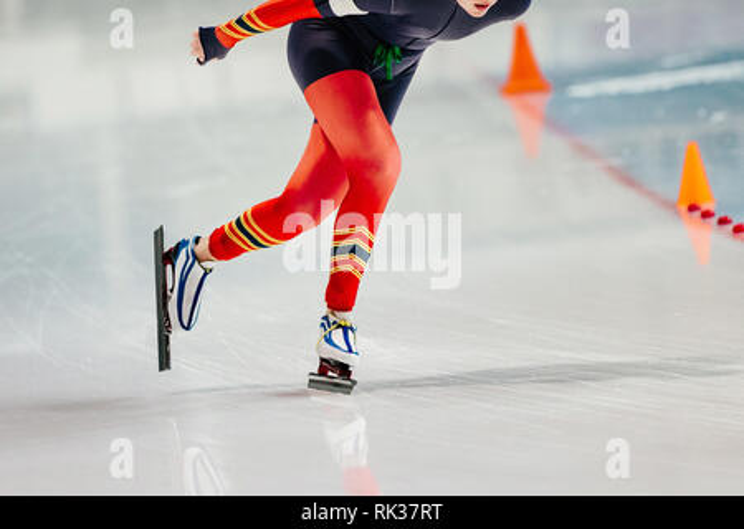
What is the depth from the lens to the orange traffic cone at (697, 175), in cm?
1160.9
